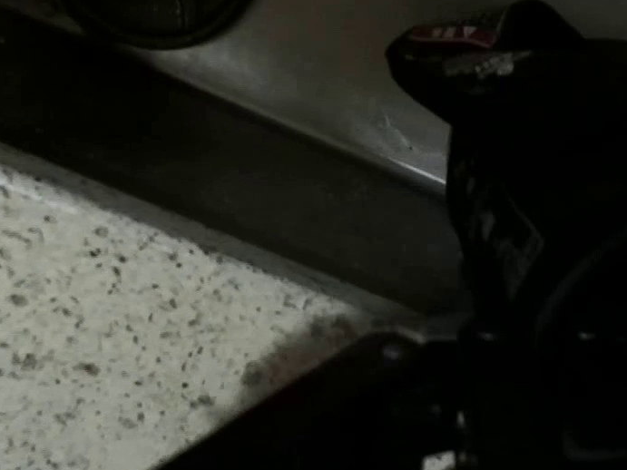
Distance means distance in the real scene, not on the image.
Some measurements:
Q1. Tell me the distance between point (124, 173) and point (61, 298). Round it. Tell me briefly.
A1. About 5 cm, straight-line.

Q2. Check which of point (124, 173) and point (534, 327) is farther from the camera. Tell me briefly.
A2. Point (124, 173) is farther.

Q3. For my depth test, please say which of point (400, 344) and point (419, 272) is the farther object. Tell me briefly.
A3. Point (419, 272) is the farther one.

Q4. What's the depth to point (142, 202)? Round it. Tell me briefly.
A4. 22 cm.

